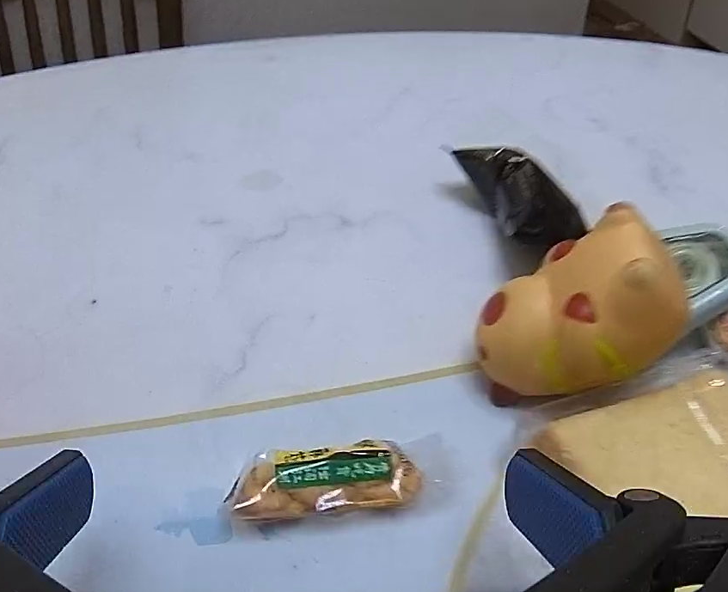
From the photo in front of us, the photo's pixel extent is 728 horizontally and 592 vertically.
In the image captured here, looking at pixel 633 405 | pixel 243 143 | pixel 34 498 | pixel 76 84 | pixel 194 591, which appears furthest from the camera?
pixel 76 84

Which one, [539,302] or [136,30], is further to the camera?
[136,30]

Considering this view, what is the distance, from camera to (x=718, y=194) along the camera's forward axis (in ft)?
1.103

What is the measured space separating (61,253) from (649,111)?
377 mm

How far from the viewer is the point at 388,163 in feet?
1.070

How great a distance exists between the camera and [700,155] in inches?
14.46

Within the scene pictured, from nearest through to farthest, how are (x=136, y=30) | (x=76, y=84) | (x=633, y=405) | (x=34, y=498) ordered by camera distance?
1. (x=34, y=498)
2. (x=633, y=405)
3. (x=76, y=84)
4. (x=136, y=30)

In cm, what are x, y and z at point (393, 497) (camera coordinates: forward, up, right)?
(18.3, -5.9, 0.9)

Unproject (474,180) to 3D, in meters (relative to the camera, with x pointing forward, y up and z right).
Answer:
(0.287, 0.052, 0.051)

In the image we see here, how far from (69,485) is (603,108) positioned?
0.391m

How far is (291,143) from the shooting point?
0.336 m

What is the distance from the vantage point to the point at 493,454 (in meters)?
0.208

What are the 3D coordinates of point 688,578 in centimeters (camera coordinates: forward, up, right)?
(8.2, -4.2, 5.0)

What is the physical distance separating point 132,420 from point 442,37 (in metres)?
0.371

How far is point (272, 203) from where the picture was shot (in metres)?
0.297

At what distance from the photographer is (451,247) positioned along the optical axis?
0.926ft

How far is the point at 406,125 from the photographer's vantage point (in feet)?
1.166

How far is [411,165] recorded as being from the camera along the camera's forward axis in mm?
327

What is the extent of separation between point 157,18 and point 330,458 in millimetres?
919

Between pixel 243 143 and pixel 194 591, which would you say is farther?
pixel 243 143

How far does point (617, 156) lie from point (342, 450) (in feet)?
0.858

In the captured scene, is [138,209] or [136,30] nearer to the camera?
[138,209]

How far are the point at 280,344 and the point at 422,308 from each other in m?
0.058
